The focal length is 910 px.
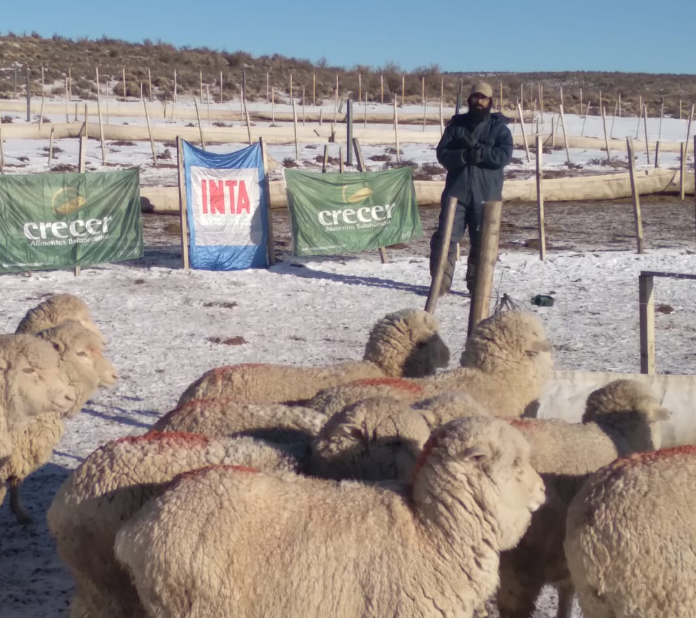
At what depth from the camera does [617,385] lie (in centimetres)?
493

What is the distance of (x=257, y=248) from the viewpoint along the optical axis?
1370 centimetres

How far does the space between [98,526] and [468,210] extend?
8601mm

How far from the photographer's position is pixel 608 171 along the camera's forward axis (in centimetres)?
2704

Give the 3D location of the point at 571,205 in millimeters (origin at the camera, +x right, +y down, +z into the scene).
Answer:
(5166, -2397, 21175)

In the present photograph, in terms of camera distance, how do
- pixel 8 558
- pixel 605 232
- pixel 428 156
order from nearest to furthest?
pixel 8 558, pixel 605 232, pixel 428 156

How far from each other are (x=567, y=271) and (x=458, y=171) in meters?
3.05

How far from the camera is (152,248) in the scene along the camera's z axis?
1503cm

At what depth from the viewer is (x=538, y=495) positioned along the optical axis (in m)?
3.56

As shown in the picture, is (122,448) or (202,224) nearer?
(122,448)

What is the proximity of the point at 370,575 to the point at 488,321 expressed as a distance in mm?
2848

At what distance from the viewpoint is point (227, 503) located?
10.6 ft

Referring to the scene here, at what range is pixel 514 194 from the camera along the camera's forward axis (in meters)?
21.3

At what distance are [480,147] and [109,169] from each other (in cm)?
1421

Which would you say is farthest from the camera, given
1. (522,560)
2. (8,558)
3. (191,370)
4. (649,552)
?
(191,370)

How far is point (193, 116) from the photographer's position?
36357 millimetres

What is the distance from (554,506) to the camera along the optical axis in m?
4.13

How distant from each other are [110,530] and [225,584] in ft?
2.06

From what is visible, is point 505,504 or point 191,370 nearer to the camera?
point 505,504

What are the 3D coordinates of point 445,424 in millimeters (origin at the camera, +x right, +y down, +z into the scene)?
(384, 455, 3559)

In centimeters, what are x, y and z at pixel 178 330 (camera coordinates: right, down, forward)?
(-191, 24, 1015)

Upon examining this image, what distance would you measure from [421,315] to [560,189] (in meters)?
16.2

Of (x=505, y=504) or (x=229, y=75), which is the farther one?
(x=229, y=75)
